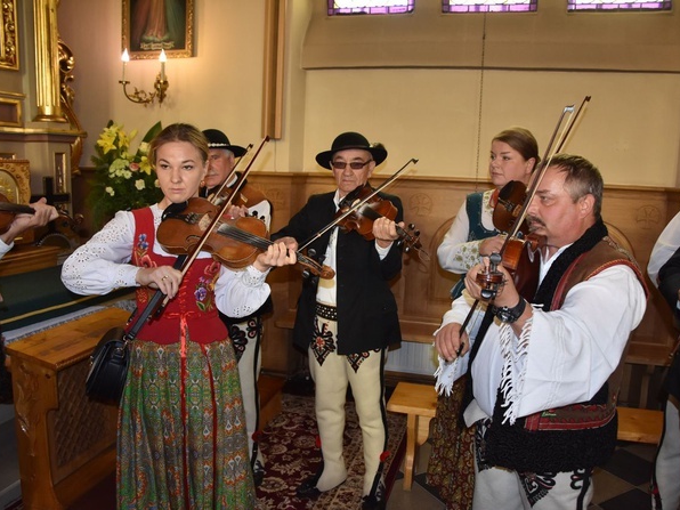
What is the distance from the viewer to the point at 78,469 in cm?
261

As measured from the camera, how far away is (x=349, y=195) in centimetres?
254

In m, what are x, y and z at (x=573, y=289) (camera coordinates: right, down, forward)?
(0.58, 0.08, 1.42)

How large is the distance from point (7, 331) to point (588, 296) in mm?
2566

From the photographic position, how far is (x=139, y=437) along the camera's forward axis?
5.83ft

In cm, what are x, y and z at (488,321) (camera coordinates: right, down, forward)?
(44, 20, 171)

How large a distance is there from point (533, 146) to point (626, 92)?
6.32ft

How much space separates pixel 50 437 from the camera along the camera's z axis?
2377mm

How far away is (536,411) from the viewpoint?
1.32 metres

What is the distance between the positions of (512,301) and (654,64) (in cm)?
315

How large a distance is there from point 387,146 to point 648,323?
6.93 feet

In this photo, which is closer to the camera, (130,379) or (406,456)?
(130,379)

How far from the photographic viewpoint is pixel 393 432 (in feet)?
11.3

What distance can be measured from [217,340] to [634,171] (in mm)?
3198

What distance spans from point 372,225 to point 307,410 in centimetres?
175

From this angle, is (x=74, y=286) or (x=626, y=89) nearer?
(x=74, y=286)

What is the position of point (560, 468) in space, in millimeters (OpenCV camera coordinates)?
(578, 559, 1507)

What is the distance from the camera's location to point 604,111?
3.85 meters

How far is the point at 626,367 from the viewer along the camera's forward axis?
3.78 metres

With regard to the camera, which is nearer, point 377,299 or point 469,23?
point 377,299

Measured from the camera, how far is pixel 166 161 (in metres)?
1.79

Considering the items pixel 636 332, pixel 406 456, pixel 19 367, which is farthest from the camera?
pixel 636 332

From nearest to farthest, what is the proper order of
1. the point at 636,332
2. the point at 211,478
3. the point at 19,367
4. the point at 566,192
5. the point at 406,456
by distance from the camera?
the point at 566,192 → the point at 211,478 → the point at 19,367 → the point at 406,456 → the point at 636,332
